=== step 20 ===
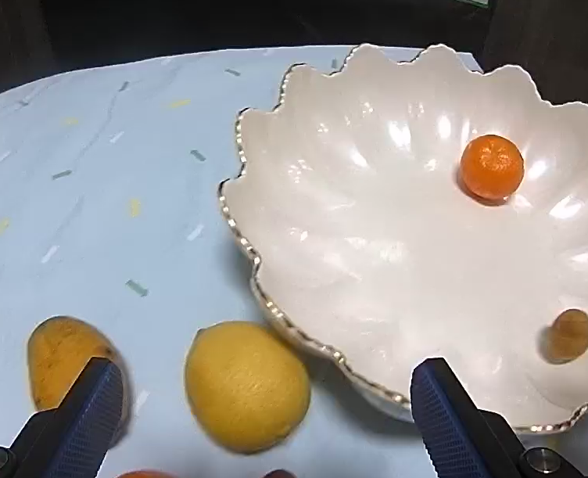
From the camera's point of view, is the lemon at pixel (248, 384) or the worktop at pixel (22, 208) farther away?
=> My answer is the worktop.
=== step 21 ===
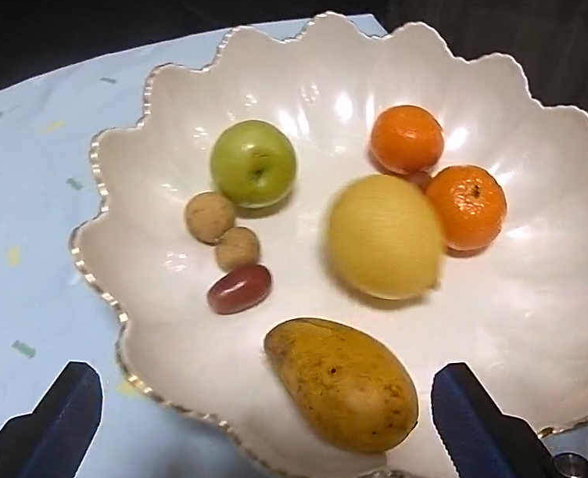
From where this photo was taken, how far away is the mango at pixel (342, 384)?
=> 16.6 centimetres, roughly.
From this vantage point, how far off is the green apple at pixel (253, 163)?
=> Somewhere near 24.6 centimetres.
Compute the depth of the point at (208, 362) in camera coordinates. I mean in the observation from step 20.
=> I'd estimate 19.7 centimetres.
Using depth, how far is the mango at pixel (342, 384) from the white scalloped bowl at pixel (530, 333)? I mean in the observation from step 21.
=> That's roughly 12.0 centimetres.
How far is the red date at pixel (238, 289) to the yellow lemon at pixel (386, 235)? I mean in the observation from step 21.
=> Best guess: 7.4 centimetres.
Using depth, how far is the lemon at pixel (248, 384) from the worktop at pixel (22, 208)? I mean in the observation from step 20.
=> The distance is about 21.5 centimetres.
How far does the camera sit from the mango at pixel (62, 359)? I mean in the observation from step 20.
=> Close to 20.3 centimetres.
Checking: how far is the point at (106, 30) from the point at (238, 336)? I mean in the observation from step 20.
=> Close to 55.7 centimetres.
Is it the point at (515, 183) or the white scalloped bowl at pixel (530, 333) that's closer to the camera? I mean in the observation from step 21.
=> Should be the white scalloped bowl at pixel (530, 333).
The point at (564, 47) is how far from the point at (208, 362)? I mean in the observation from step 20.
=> The distance is about 52.2 centimetres.
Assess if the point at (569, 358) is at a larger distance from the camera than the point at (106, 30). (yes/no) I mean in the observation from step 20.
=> no
